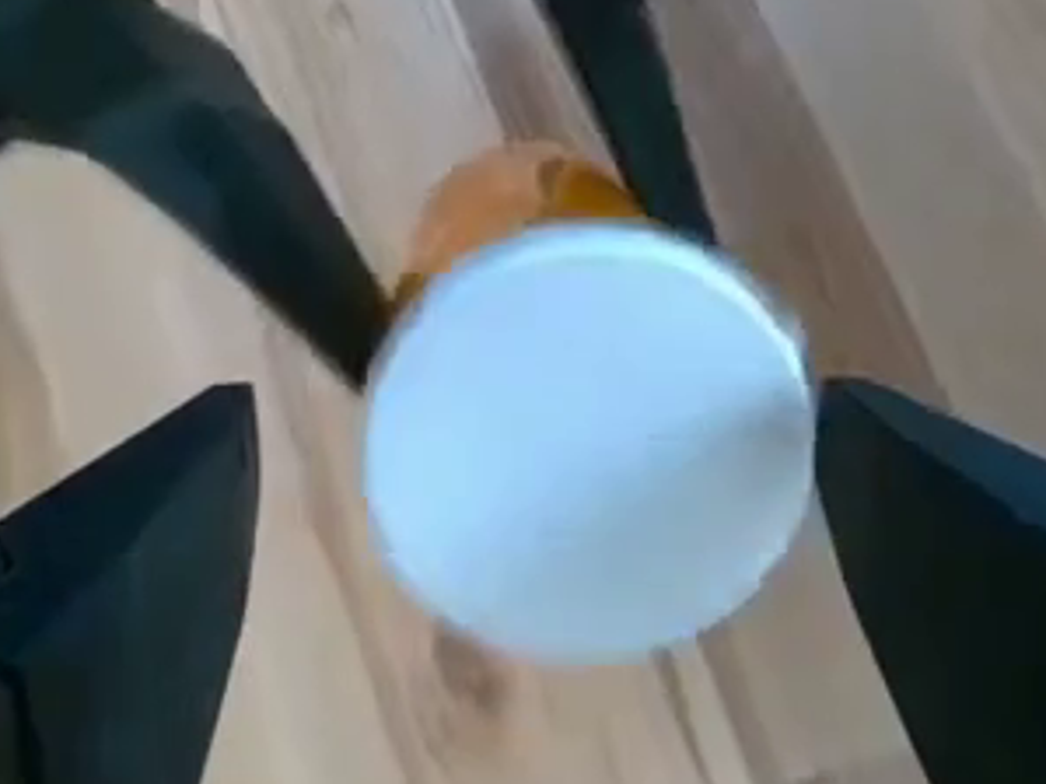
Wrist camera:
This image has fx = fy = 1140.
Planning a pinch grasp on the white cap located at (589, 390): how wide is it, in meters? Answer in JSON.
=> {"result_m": 0.040}
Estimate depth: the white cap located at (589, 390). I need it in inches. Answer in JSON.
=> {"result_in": 4.0}
